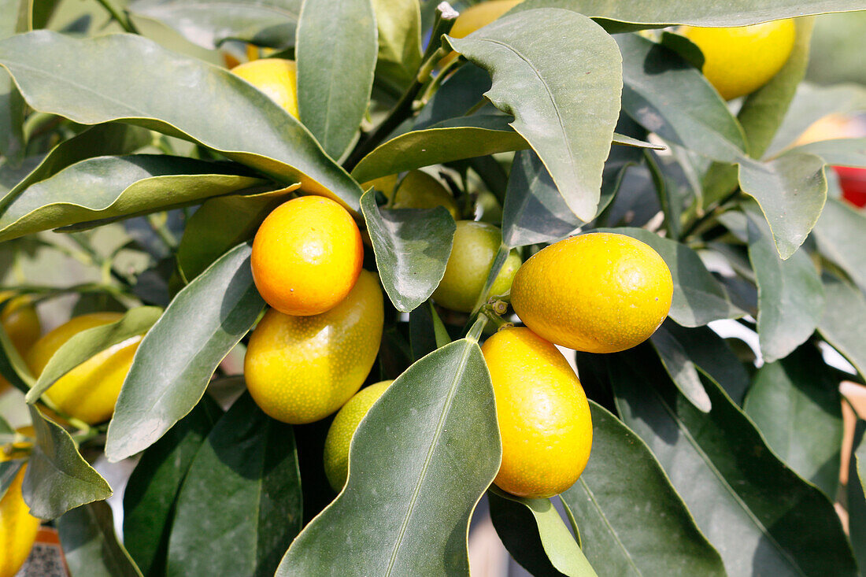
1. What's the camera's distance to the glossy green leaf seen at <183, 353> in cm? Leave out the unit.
16.8
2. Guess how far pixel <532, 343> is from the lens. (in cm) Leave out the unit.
16.2
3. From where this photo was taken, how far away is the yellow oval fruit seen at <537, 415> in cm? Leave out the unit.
14.9
